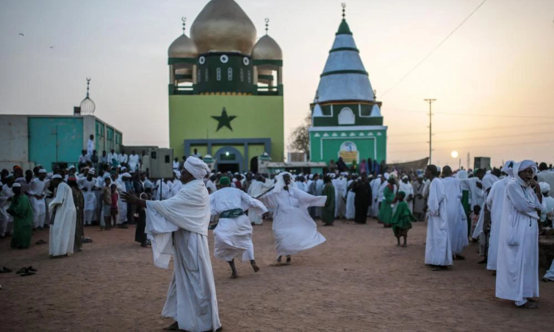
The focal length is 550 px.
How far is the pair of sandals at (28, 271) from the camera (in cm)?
926.6
